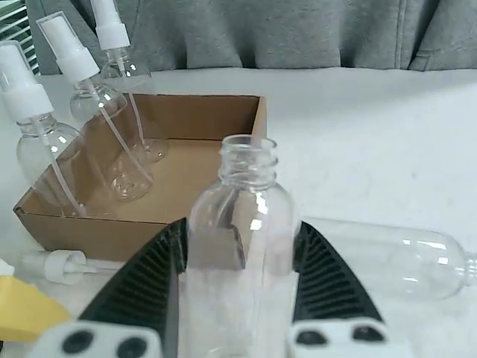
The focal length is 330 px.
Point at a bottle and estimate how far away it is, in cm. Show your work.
Position in the image: (97, 104)
Edge pixels: (50, 15), (145, 193)
Apparent size = √((145 − 50)² + (193 − 15)²) = 202 px
Physical size ≈ 16.2 cm
Depth = focal length × physical size ÷ apparent size = 330 × 16.2 ÷ 202 = 26.5 cm
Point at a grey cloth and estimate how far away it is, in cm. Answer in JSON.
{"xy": [422, 35], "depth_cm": 43.0}
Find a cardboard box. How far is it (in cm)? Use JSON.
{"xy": [196, 122], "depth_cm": 36.5}
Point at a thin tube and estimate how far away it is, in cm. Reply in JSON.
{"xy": [92, 89], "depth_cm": 26.0}
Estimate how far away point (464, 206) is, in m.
0.290
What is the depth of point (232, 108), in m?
0.348
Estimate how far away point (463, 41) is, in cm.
41.7
